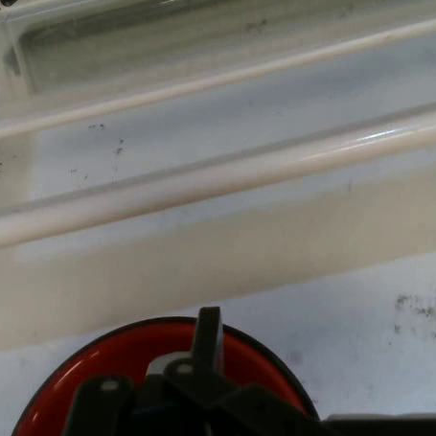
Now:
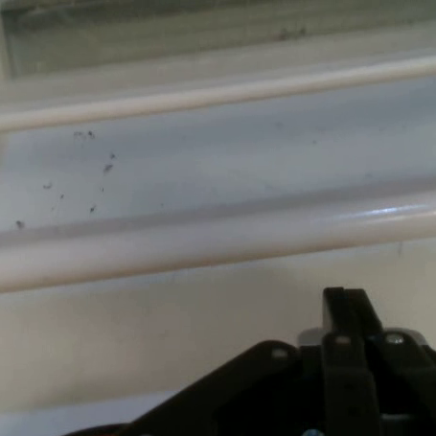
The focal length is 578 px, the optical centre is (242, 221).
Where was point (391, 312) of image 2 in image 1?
[344, 234]
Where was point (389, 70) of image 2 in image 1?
[306, 52]
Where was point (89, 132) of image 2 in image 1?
[101, 124]
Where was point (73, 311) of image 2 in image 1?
[105, 260]
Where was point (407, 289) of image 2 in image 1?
[356, 216]
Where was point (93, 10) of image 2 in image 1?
[92, 23]
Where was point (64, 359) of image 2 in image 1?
[103, 295]
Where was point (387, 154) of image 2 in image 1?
[337, 115]
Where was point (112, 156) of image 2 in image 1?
[121, 141]
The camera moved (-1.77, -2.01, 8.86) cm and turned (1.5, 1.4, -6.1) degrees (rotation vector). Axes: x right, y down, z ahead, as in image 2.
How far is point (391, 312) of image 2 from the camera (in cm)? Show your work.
In image 1: (344, 234)
Lens distortion: small
Without the rotation = (344, 234) rotated by (-1.5, -1.4, 6.1) degrees = (327, 259)
Parallax in x = 327 − 391 = -64 px
Pixels from centre = 327 − 242 = 85 px
Depth = (focal length × move right − pixels from centre × move ahead) ÷ parallax = (578 × (-1.77) − 85 × 8.86) ÷ (-64) = (-1023.06 − 753.1) ÷ (-64) = -1776.16 ÷ (-64) = 27.8 cm
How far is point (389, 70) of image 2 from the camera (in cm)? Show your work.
In image 1: (306, 52)
Lens distortion: small
Without the rotation = (306, 52) rotated by (-1.5, -1.4, 6.1) degrees = (308, 76)
Parallax in x = 308 − 389 = -81 px
Pixels from centre = 308 − 242 = 66 px
Depth = (focal length × move right − pixels from centre × move ahead) ÷ parallax = (578 × (-1.77) − 66 × 8.86) ÷ (-81) = (-1023.06 − 584.76) ÷ (-81) = -1607.82 ÷ (-81) = 19.8 cm
